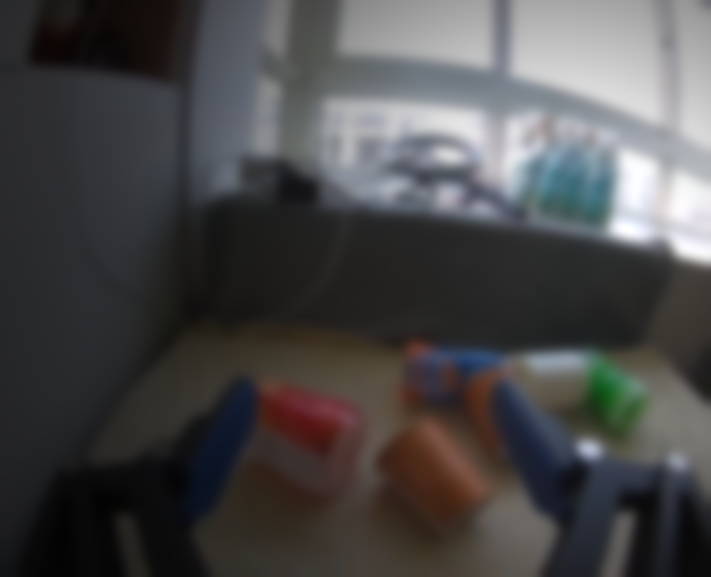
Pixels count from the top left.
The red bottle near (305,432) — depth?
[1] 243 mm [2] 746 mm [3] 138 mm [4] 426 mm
[1] 243 mm

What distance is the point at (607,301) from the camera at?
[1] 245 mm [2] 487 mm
[2] 487 mm

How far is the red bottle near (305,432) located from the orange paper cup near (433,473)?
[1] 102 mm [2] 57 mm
[1] 102 mm

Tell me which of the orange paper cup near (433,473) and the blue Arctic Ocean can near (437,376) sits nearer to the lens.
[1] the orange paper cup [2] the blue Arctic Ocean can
[1] the orange paper cup

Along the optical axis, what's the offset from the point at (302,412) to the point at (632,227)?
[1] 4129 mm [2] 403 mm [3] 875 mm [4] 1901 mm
[3] 875 mm

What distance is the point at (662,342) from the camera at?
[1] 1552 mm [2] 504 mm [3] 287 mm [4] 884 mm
[2] 504 mm

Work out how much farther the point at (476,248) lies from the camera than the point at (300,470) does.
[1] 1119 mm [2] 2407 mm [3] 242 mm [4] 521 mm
[3] 242 mm

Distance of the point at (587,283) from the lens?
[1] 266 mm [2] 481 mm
[2] 481 mm

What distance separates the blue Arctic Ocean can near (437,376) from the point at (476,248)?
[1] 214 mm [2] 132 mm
[1] 214 mm

